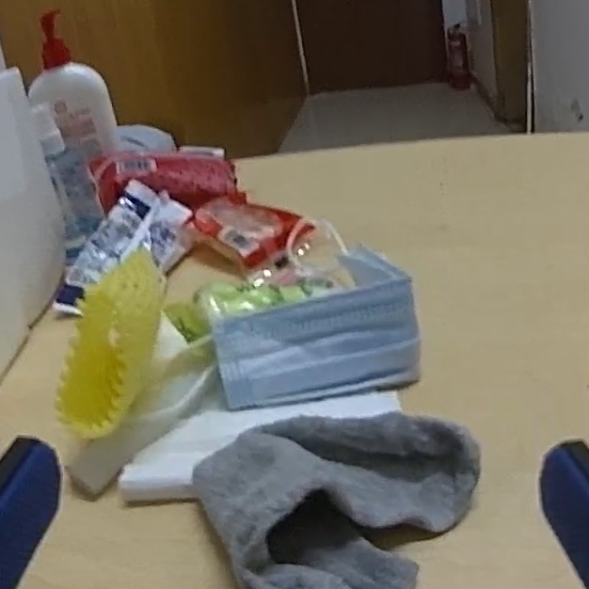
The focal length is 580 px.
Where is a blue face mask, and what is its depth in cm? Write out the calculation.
Position in the image: (357, 340)
Edge pixels: (215, 343), (415, 311)
Size in the image = √((415 − 215)² + (343 − 311)²) = 203 px
Physical size ≈ 8.9 cm
Distance from the camera = focal length × physical size ÷ size in the image = 580 × 8.9 ÷ 203 = 25.4 cm
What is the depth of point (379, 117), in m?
3.38
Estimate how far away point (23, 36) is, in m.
1.63
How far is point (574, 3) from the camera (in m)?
1.48
